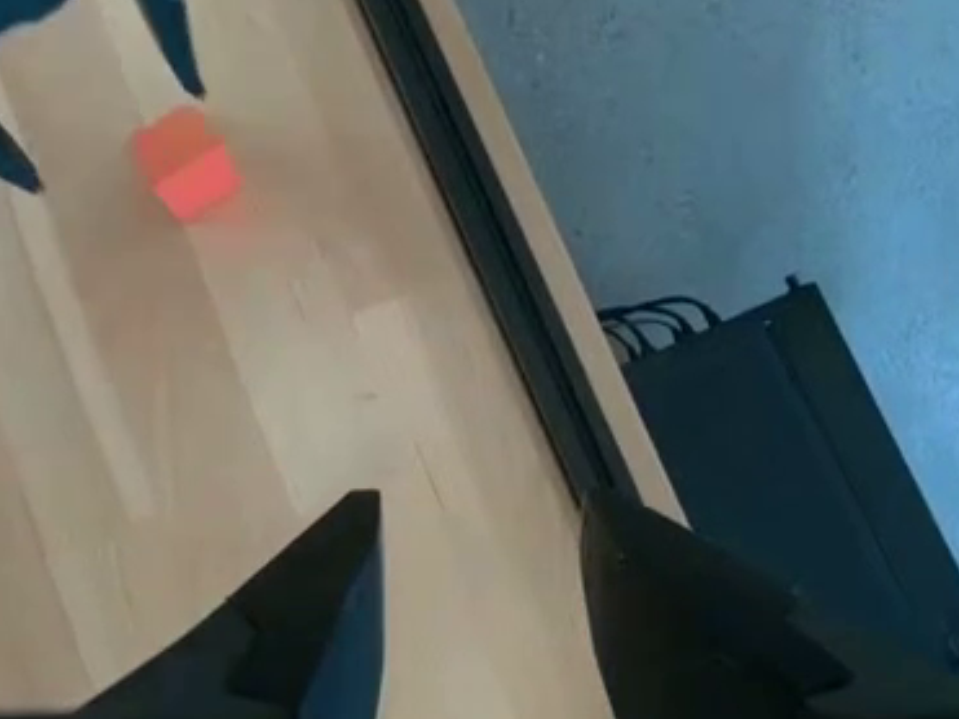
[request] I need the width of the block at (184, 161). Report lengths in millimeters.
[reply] 32
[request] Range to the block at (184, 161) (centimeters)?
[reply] 30.4
